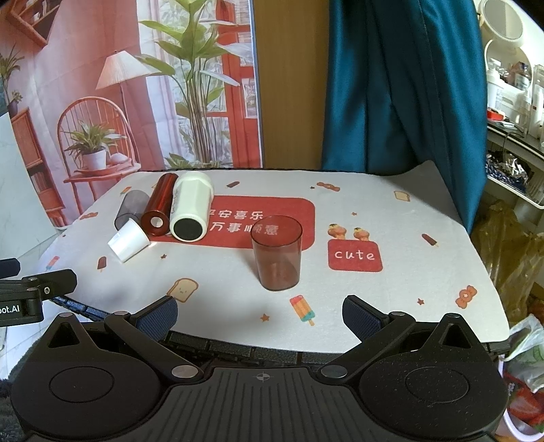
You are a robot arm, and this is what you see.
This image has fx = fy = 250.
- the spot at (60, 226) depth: 110 centimetres.
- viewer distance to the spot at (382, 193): 56 centimetres.
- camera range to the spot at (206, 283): 39 centimetres.
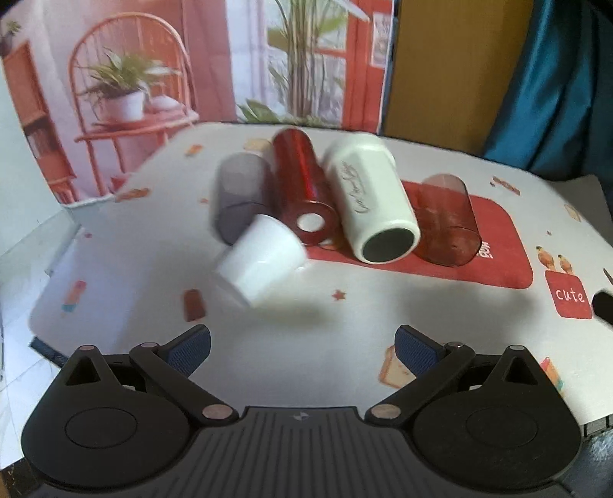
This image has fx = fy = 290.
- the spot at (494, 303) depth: 27 centimetres.
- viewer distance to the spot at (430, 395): 6 centimetres.
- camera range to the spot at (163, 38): 49 centimetres.
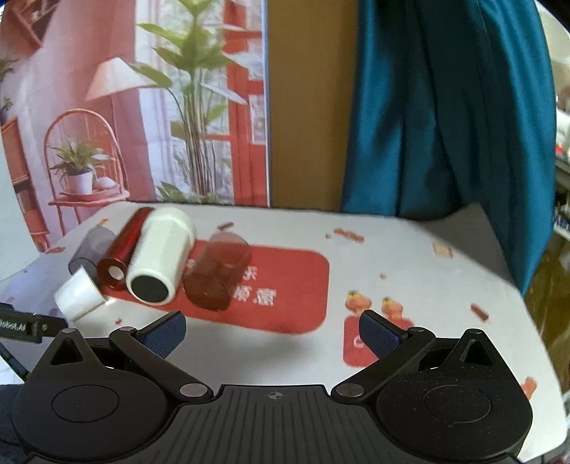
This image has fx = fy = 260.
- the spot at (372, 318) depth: 12 centimetres.
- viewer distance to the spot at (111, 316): 32 centimetres.
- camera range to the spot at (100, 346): 7 centimetres.
